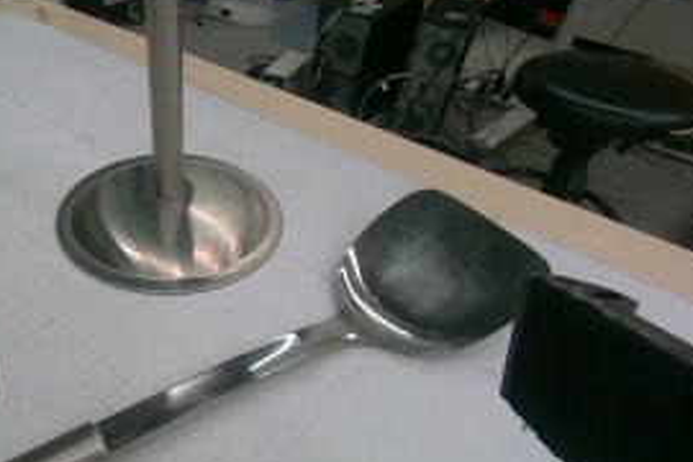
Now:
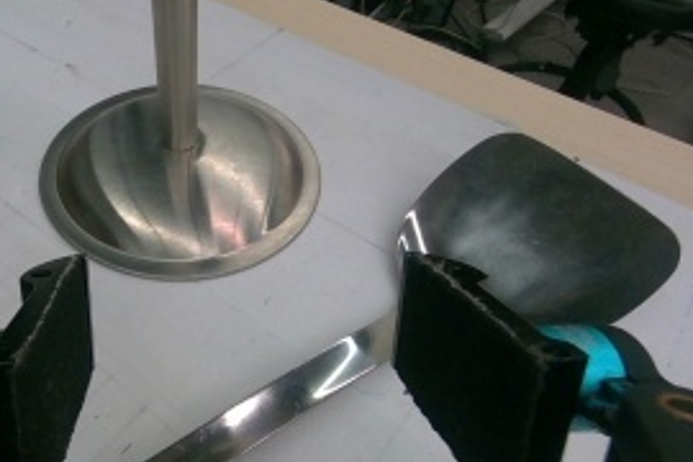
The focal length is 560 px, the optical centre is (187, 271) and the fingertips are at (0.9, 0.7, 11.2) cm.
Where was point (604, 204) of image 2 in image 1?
[497, 242]
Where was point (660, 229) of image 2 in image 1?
[537, 259]
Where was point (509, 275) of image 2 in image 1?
[426, 296]
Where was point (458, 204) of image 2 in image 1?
[387, 243]
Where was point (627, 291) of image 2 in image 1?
[514, 304]
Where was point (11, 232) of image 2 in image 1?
[30, 255]
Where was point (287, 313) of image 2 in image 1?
[246, 320]
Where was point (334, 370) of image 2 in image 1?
[273, 354]
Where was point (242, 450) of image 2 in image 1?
[195, 406]
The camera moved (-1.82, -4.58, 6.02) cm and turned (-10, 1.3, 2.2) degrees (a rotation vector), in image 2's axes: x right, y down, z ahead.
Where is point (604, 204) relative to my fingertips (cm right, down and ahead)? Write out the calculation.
Match in image 1: (497, 242)
Lens distortion: small
Corrected for the turn = (497, 242) rotated by (10, -1.3, -2.2) degrees = (485, 131)
Parallax in x = 485 - 604 = -119 px
Pixels from centre = 485 - 187 = 298 px
Depth = (focal length * move right - pixels from centre * move ahead) / parallax = (560 * (-1.82) - 298 * 6.02) / (-119) = (-1019.2 - 1793.96) / (-119) = -2813.16 / (-119) = 23.6 cm
Right of the camera ≈ 17.8 cm
Down from the camera ≈ -2.9 cm
From the fingertips = (right, down, depth) - fingertips = (17.8, -2.9, 23.6) - (0.9, 0.7, 11.2) = (16.9, -3.6, 12.4) cm
Between the fingers? no
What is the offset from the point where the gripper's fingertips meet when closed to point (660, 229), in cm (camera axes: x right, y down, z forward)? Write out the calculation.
Match in image 1: (537, 259)
Lens distortion: small
Corrected for the turn = (537, 259) rotated by (10, -1.3, -2.2) degrees = (524, 147)
Parallax in x = 524 - 660 = -136 px
Pixels from centre = 524 - 187 = 337 px
Depth = (focal length * move right - pixels from centre * move ahead) / parallax = (560 * (-1.82) - 337 * 6.02) / (-136) = (-1019.2 - 2028.74) / (-136) = -3047.94 / (-136) = 22.4 cm
Right of the camera ≈ 19.2 cm
Down from the camera ≈ -1.7 cm
From the fingertips = (right, down, depth) - fingertips = (19.2, -1.7, 22.4) - (0.9, 0.7, 11.2) = (18.3, -2.4, 11.2) cm
Between the fingers? no
